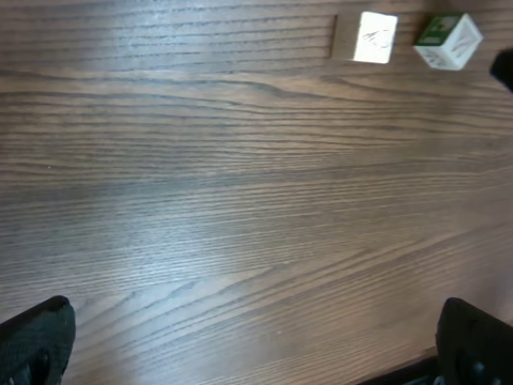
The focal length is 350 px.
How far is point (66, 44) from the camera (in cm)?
19.5
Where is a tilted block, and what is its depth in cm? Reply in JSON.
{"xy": [447, 42], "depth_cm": 25.5}
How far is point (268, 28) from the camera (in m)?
0.23
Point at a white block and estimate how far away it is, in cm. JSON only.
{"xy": [376, 37], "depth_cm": 23.2}
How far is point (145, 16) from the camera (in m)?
0.20
